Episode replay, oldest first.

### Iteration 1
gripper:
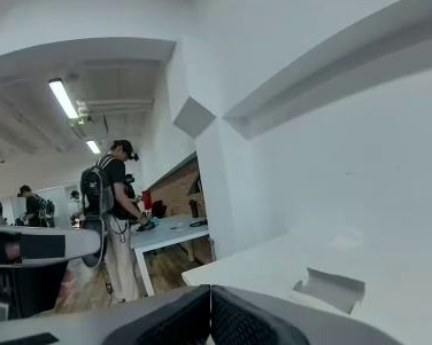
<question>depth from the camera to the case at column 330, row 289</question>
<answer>approx. 0.310 m</answer>
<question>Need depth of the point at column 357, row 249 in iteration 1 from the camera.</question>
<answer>approx. 0.485 m</answer>
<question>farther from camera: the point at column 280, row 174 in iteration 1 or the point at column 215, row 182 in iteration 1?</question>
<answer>the point at column 215, row 182 in iteration 1</answer>

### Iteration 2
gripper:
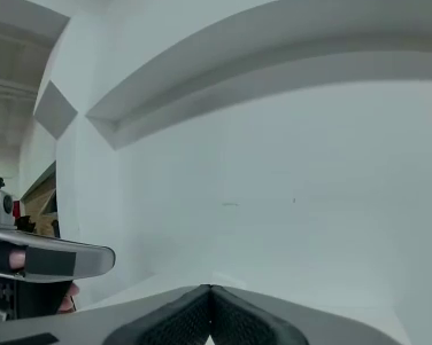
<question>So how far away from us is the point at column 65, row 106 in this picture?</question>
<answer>approx. 0.642 m</answer>
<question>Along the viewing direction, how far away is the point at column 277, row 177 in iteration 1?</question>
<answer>approx. 0.908 m</answer>
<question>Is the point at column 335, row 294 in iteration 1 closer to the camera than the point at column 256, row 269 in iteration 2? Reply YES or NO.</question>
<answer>YES</answer>
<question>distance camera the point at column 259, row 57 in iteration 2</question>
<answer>approx. 0.477 m</answer>
